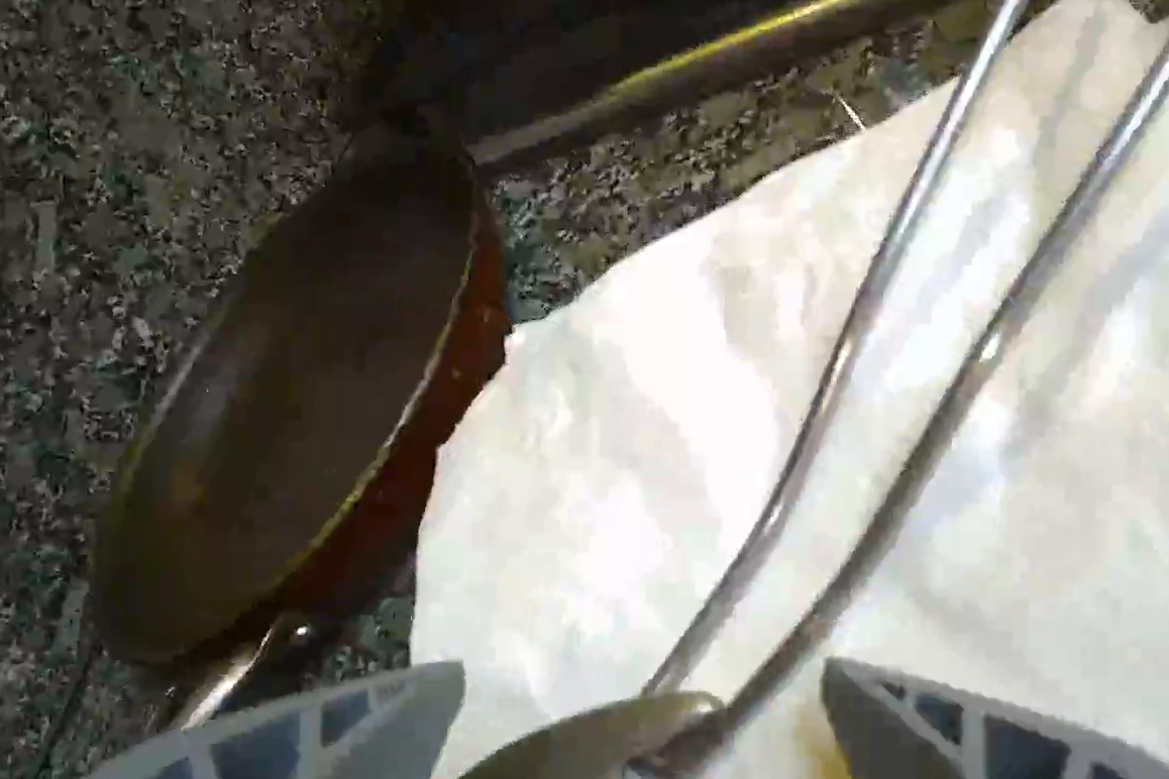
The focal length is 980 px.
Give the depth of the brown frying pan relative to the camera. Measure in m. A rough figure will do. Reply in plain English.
Relative to the camera, the brown frying pan sits at a depth of 0.35 m.
